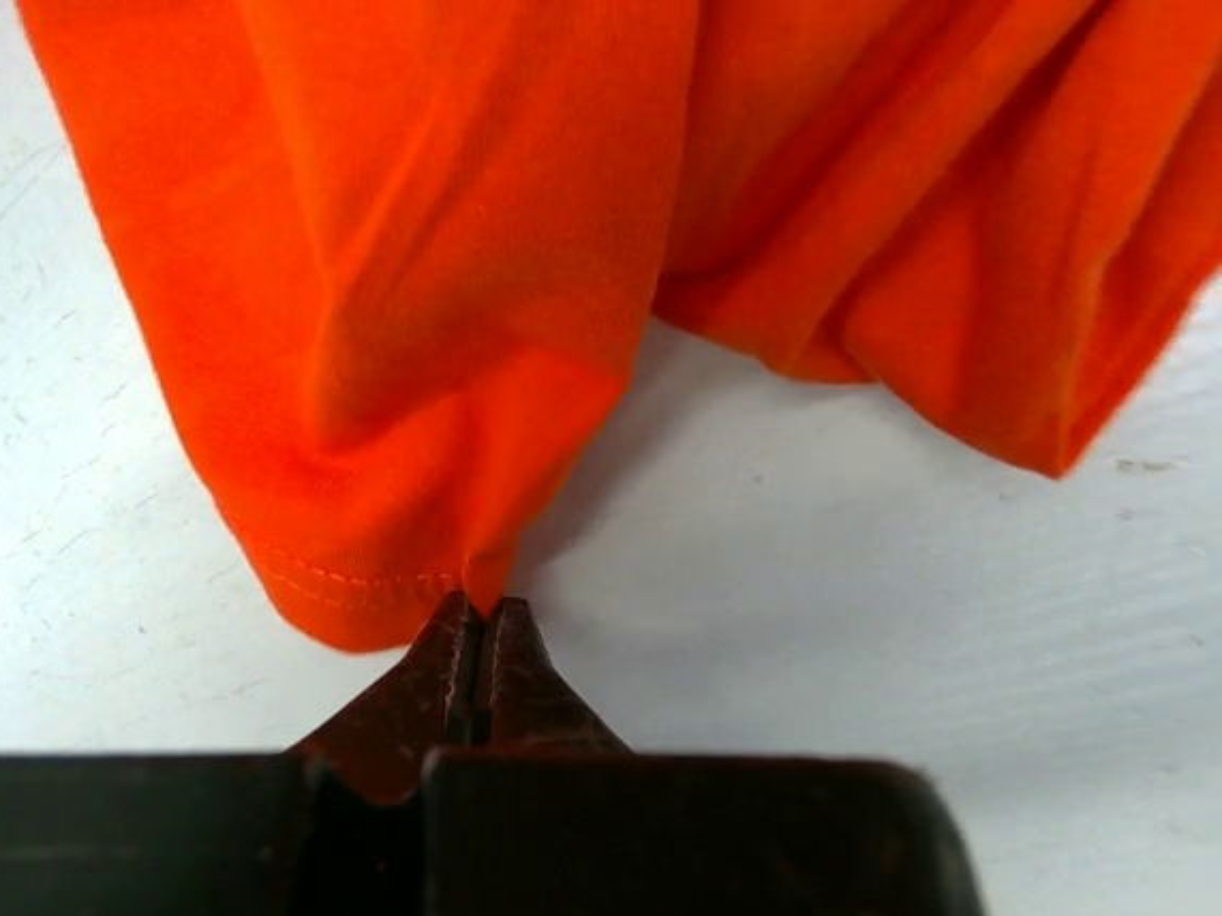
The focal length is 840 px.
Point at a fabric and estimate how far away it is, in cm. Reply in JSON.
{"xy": [401, 223], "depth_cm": 9.8}
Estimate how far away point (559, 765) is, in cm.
3.4
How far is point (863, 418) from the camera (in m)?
0.12
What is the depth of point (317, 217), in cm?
10.3
